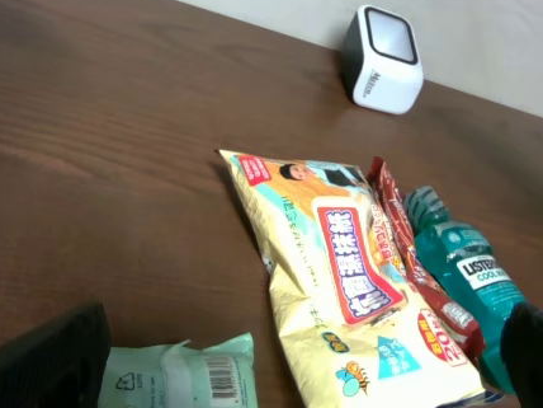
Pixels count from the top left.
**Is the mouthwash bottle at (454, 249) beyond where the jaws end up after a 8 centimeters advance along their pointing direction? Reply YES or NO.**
YES

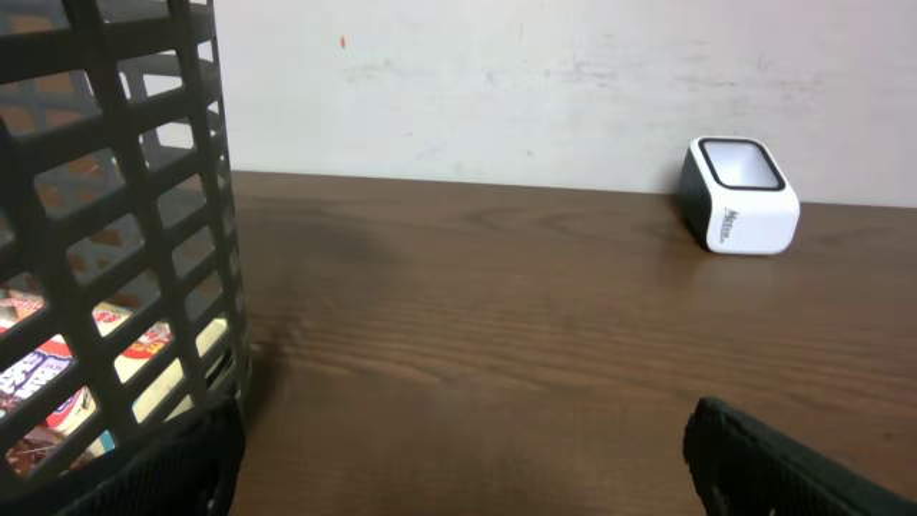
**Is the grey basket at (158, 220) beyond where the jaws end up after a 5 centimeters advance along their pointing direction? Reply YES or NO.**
YES

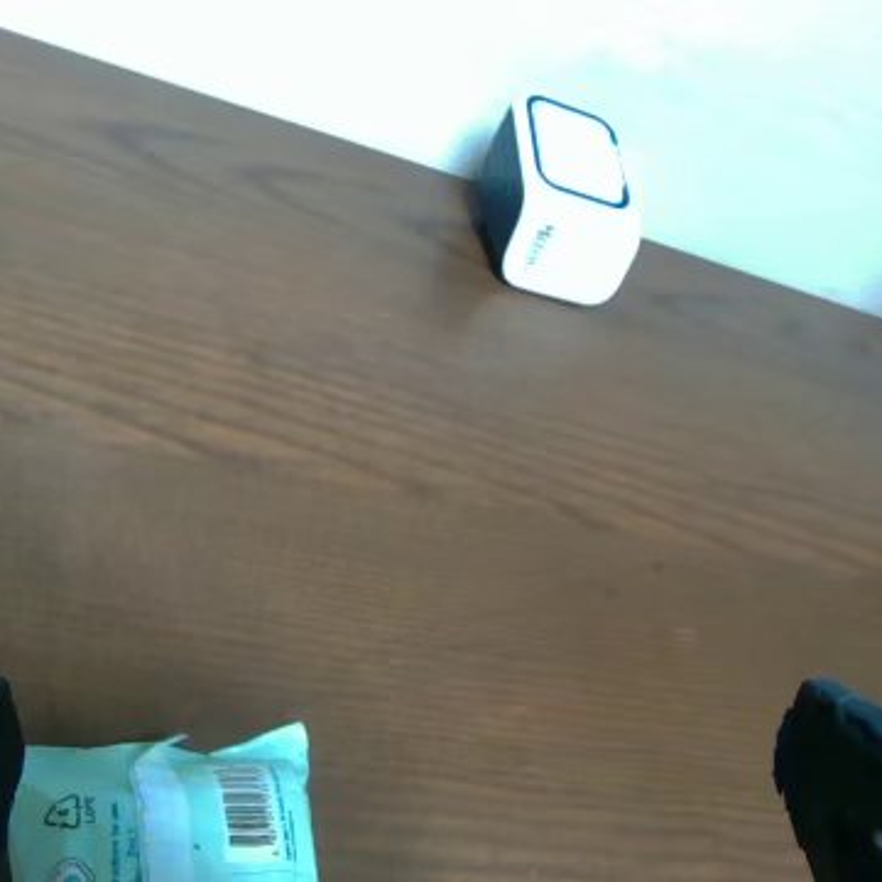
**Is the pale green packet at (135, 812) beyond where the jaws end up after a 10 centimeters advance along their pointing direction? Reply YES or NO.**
NO

